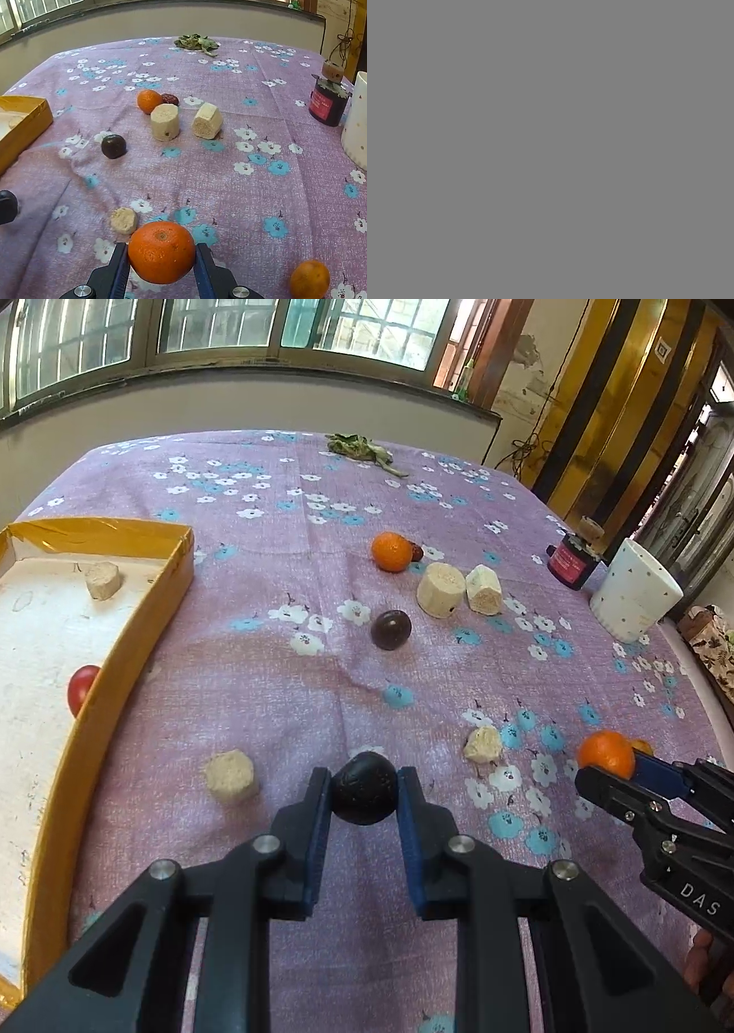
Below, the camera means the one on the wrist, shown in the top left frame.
Judging from the image, how far is pixel (140, 35) from the dark jar at (327, 103)? In mm, please.
1196
Estimate the distance that separates pixel (317, 263) and the small red fruit at (170, 99). In mm, please.
261
Which is further into the scene, pixel (66, 180) or pixel (140, 35)?
pixel (140, 35)
What depth does the camera see the dark jar at (327, 103) at? In mm, please.
276
please estimate depth for pixel (153, 231)
In mm, please.
105
Estimate the distance from the camera to pixel (317, 263). In mm, please.
126
